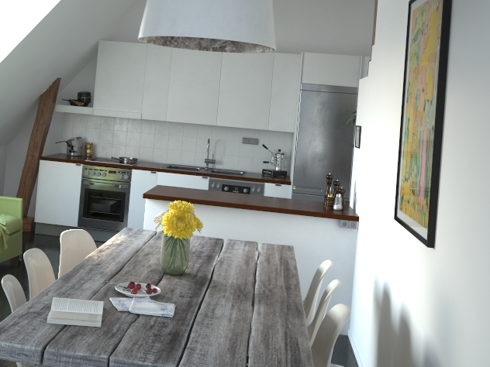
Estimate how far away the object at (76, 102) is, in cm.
861.1
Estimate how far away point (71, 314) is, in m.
2.662
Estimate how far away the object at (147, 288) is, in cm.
306.3
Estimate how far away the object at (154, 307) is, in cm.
284.4
